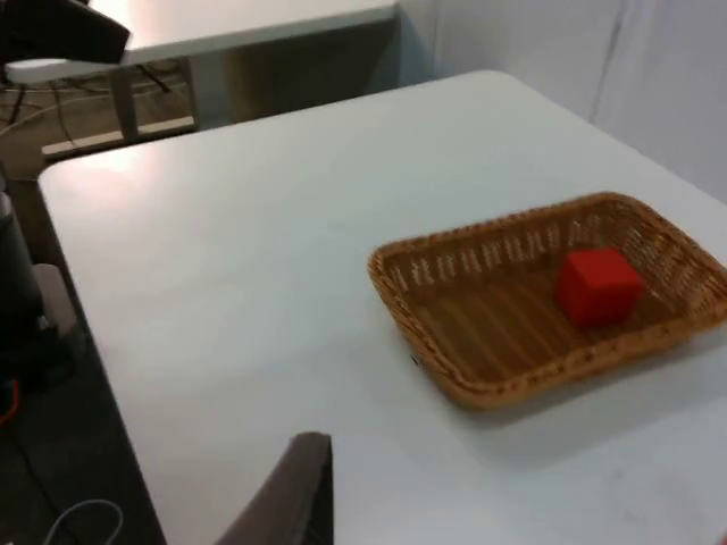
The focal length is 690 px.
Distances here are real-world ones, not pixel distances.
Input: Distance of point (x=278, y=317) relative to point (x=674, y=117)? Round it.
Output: 0.54 m
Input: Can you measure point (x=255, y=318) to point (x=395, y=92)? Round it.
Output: 0.51 m
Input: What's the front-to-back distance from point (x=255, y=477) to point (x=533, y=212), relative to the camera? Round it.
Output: 0.17 m
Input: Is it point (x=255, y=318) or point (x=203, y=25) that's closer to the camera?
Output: point (x=255, y=318)
